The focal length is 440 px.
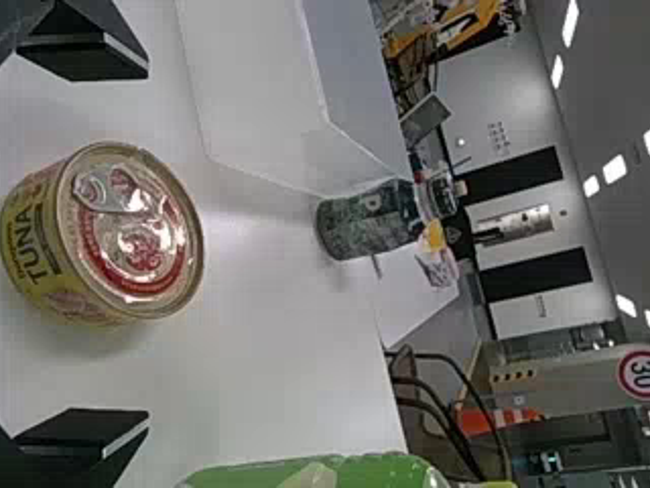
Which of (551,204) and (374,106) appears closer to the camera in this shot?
(374,106)

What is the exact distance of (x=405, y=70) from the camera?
3882 mm

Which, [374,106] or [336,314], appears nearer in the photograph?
[336,314]

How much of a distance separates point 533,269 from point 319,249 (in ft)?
22.61

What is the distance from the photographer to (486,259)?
6.78 m

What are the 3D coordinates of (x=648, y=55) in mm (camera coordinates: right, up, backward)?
(2978, 1733, -3770)

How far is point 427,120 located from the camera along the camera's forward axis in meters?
1.01

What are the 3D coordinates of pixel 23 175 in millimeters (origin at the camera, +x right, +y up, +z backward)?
(-120, 27, -186)

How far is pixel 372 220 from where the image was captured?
0.41 metres

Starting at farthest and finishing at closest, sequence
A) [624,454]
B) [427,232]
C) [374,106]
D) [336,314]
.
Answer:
[624,454]
[427,232]
[374,106]
[336,314]

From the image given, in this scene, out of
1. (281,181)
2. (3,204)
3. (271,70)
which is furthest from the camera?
(281,181)

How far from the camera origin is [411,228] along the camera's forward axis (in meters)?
0.41

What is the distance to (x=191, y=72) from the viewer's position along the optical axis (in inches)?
12.24

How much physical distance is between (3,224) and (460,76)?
297.74 inches

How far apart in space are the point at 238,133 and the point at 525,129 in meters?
7.15

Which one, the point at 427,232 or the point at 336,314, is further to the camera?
the point at 427,232

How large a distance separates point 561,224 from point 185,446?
7.16 metres

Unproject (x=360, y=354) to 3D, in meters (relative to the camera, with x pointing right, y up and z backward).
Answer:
(0.038, -0.116, -0.461)

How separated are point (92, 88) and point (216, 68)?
9.1cm

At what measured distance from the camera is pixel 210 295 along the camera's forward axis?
27.0 centimetres

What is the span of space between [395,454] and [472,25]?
6.29 meters

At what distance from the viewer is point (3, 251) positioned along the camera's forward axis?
0.17 m

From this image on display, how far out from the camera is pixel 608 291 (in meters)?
6.15
